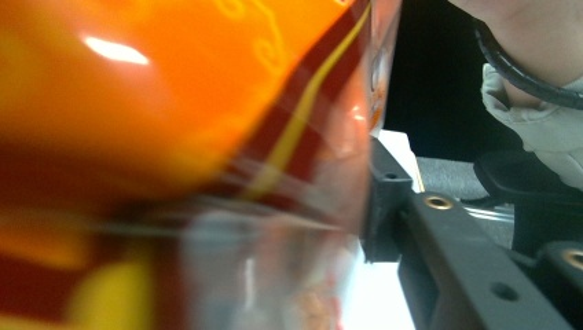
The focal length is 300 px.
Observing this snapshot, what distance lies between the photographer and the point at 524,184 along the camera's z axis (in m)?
0.342

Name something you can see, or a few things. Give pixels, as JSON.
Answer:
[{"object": "blurred bag", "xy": [172, 103]}]

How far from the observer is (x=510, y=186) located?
340mm

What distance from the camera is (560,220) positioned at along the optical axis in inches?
14.26

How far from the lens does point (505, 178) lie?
35.3cm

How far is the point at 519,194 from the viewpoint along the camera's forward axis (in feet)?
1.101
